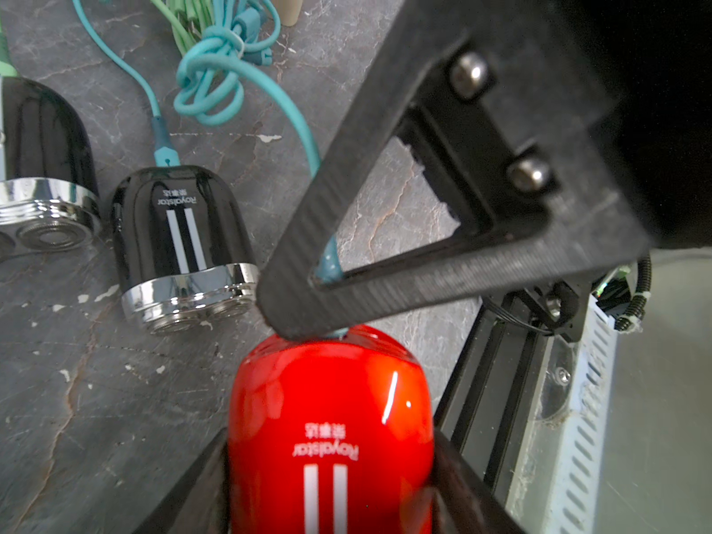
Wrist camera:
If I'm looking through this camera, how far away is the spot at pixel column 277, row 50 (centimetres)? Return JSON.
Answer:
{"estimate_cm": 22.3}
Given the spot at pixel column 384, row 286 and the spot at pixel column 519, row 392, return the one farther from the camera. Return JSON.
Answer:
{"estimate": "spot at pixel column 519, row 392"}
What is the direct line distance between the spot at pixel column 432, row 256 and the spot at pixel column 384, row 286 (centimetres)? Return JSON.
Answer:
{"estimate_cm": 1.3}
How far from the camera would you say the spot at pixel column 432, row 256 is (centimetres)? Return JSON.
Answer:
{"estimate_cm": 6.9}
